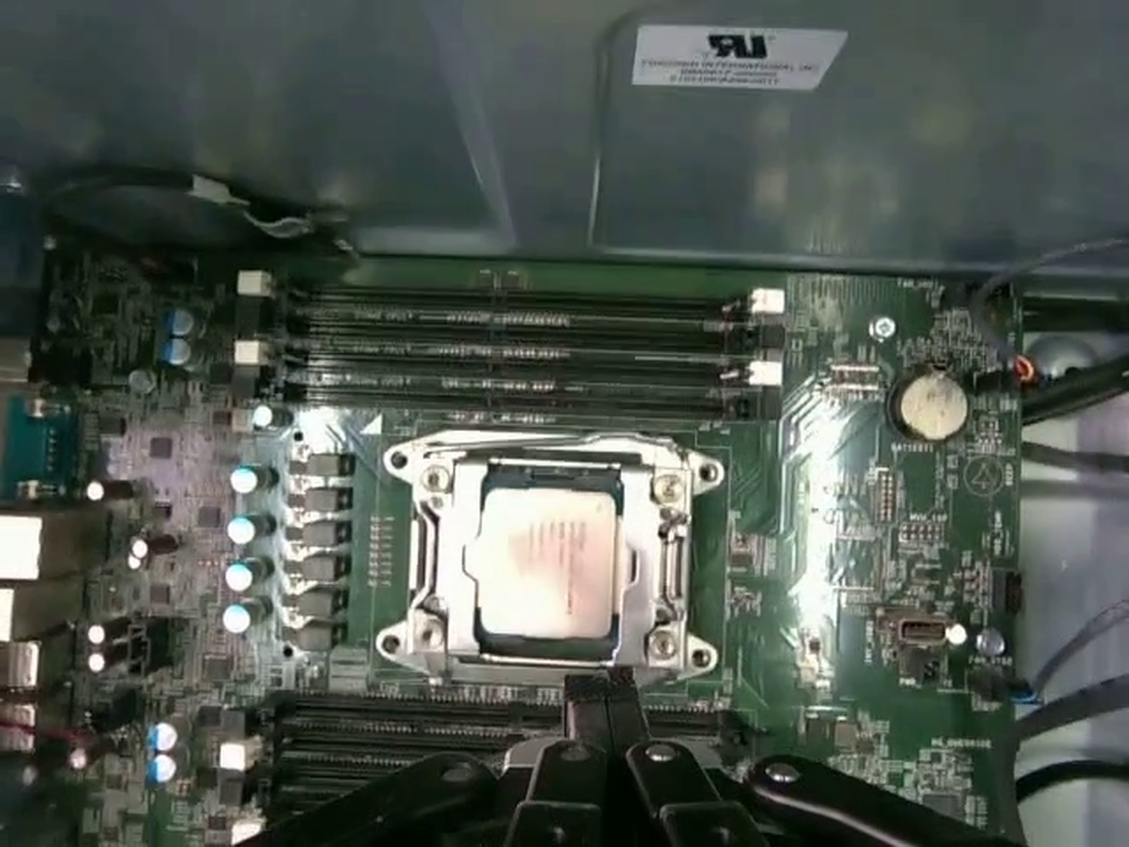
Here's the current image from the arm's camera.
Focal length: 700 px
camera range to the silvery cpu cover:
8 inches.
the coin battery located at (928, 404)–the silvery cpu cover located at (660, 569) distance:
4 inches.
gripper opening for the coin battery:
1 inch.
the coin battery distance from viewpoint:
8 inches.
